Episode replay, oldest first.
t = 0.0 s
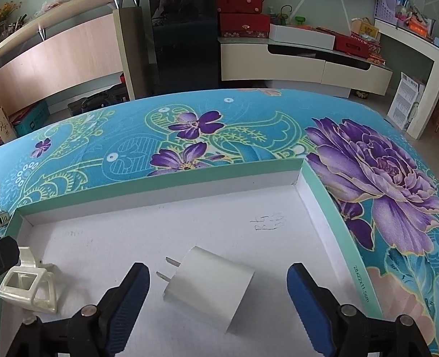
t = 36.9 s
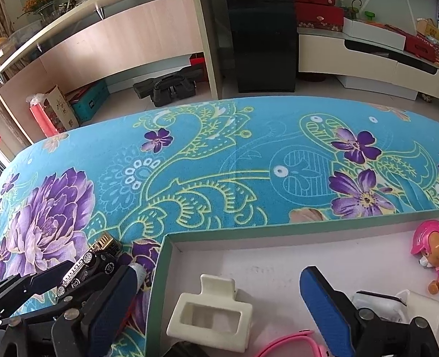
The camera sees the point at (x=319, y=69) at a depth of 41in.
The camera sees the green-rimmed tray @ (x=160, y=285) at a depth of 6in.
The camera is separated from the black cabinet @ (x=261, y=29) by 35in.
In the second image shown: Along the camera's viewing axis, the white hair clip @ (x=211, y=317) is 5in out.
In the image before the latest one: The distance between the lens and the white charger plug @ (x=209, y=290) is 4in.
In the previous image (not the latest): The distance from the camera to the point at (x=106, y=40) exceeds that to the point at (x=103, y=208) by 32in.
